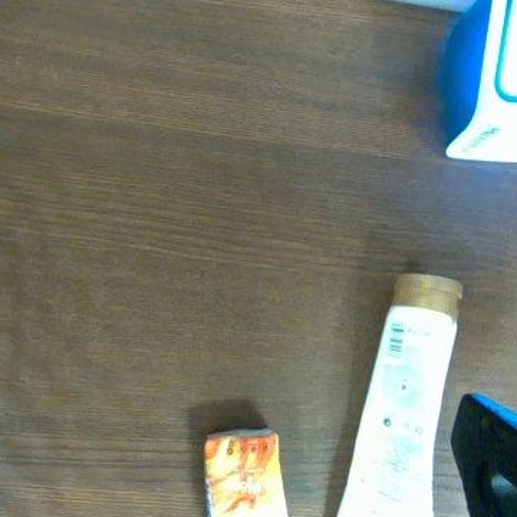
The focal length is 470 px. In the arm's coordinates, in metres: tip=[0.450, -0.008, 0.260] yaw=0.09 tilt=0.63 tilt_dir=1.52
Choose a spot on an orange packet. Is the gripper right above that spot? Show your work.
Orange packet: pixel (246, 494)
Spot straight below the gripper: (190, 359)
Offset right in the picture ≈ 0.040 m
Offset up in the picture ≈ -0.092 m
Picture right, in the arm's axes = (cos(yaw), sin(yaw)) = (cos(0.09), sin(0.09)) = (0.996, 0.090)
Picture up, in the arm's axes = (-sin(yaw), cos(yaw)) = (-0.090, 0.996)
Move = offset right × picture right + offset up × picture up = 0.040 × (0.996, 0.090) + (-0.092) × (-0.090, 0.996) = (0.048, -0.088) m
Target = tip + move = (0.450, -0.008) + (0.048, -0.088) = (0.498, -0.096) m
Distance to move = √(0.048² + (-0.088)²) = 0.100 m
Lined up (within 0.02 m)? 0.100 ≥ 0.02, so no
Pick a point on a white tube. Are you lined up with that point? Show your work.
White tube: pixel (389, 481)
Spot straight below the gripper: (190, 359)
Offset right in the picture ≈ 0.146 m
Offset up in the picture ≈ -0.086 m
Picture right, in the arm's axes = (cos(yaw), sin(yaw)) = (cos(0.09), sin(0.09)) = (0.996, 0.090)
Picture up, in the arm's axes = (-sin(yaw), cos(yaw)) = (-0.090, 0.996)
Move = offset right × picture right + offset up × picture up = 0.146 × (0.996, 0.090) + (-0.086) × (-0.090, 0.996) = (0.153, -0.073) m
Target = tip + move = (0.450, -0.008) + (0.153, -0.073) = (0.603, -0.081) m
Distance to move = √(0.153² + (-0.073)²) = 0.170 m
Lined up (within 0.02 m)? 0.170 ≥ 0.02, so no
